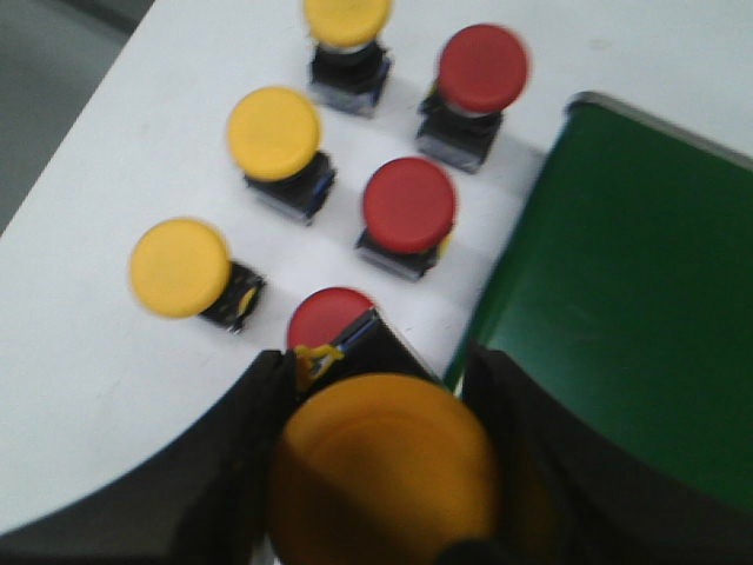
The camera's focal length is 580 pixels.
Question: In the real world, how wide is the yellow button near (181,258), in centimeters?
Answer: about 3.7 cm

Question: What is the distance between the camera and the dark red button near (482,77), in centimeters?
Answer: about 23.5 cm

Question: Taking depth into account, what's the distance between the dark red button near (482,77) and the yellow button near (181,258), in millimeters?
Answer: about 139 mm

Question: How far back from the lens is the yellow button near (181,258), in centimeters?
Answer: about 22.2 cm

